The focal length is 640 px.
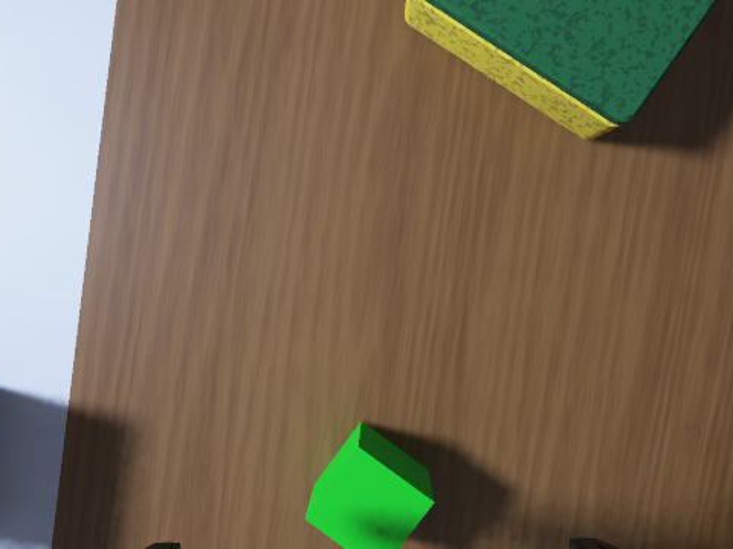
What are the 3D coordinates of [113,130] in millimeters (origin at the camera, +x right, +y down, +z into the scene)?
(-84, -48, 207)

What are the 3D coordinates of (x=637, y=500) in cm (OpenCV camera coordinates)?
(8.6, 7.2, 20.9)

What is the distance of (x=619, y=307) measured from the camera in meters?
0.206

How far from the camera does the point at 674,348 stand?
0.206m

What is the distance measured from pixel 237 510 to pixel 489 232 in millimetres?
124

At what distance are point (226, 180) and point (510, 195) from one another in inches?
3.60

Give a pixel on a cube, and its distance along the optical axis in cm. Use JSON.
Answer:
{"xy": [370, 494], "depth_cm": 18.4}

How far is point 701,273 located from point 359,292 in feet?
0.349

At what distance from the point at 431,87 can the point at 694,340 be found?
0.375 feet

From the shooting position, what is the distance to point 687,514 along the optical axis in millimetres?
209

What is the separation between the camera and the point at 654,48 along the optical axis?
0.559 ft

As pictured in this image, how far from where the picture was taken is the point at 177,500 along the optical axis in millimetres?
213

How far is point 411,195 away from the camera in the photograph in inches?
8.11

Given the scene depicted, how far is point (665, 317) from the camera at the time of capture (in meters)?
0.206

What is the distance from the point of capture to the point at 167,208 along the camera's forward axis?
208 millimetres
